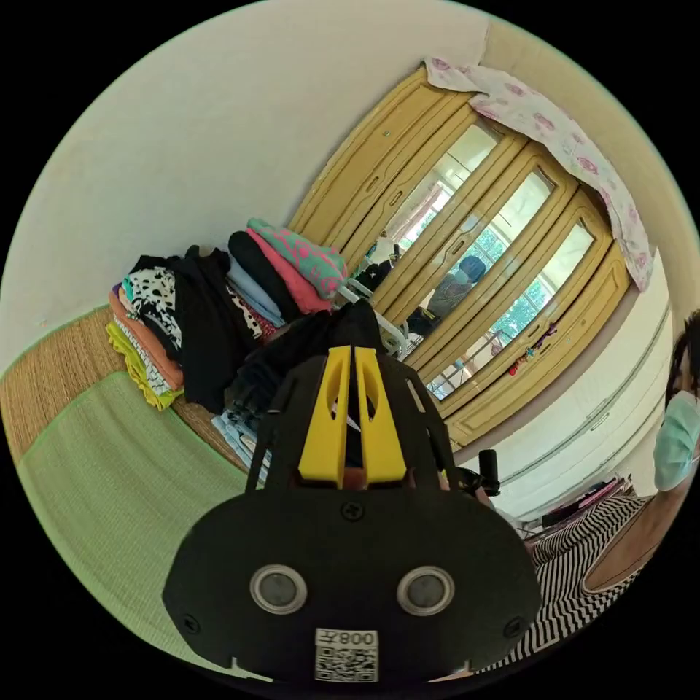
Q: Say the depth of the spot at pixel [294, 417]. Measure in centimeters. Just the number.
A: 7.9
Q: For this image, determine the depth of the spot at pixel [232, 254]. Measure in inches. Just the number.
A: 25.6
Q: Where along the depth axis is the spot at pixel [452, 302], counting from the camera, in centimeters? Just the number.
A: 109.4
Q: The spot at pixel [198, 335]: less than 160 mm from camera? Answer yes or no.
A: no
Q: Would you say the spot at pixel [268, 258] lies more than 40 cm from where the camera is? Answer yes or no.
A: yes
